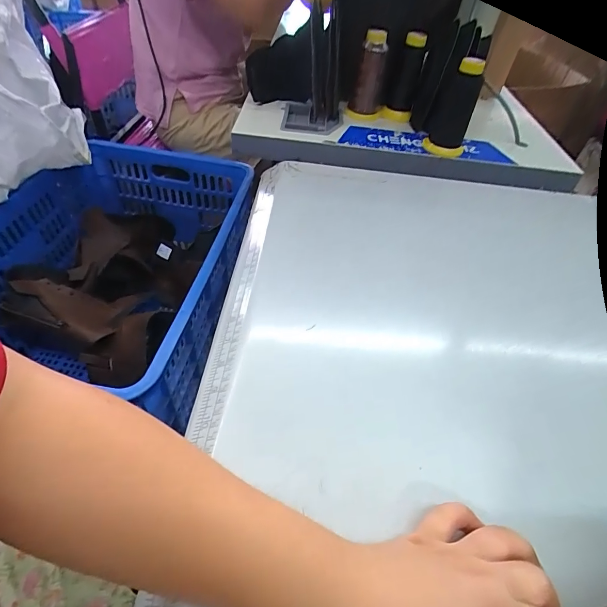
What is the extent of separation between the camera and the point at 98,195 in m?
0.837

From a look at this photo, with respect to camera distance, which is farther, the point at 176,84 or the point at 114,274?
the point at 176,84

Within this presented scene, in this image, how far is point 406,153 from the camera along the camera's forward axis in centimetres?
56.3

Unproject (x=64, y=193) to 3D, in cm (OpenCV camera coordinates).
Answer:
(-48.2, -22.2, 75.5)

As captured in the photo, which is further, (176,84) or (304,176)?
(176,84)

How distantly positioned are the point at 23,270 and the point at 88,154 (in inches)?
10.54

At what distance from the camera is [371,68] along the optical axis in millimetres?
584

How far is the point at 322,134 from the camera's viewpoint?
0.568m

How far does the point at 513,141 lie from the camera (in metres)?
0.622

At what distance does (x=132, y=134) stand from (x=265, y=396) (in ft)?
3.142

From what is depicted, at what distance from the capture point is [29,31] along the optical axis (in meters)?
0.828

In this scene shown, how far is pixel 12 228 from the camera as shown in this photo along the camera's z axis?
2.207ft

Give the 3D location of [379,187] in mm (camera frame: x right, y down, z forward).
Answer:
(116, -177, 572)

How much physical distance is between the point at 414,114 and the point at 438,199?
14.5 cm

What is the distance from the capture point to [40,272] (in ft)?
2.307

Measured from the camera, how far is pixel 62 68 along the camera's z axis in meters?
0.812

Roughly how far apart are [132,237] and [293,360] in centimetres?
74.7

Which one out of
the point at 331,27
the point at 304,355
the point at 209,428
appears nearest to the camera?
the point at 209,428

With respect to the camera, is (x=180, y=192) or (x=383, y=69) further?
(x=180, y=192)

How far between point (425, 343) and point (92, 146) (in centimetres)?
115.7

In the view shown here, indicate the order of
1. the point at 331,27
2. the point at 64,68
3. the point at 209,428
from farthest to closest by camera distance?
the point at 64,68 → the point at 331,27 → the point at 209,428

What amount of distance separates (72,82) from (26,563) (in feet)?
3.017

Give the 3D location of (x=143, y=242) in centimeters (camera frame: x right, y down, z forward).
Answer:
(-35.3, -13.4, 82.4)
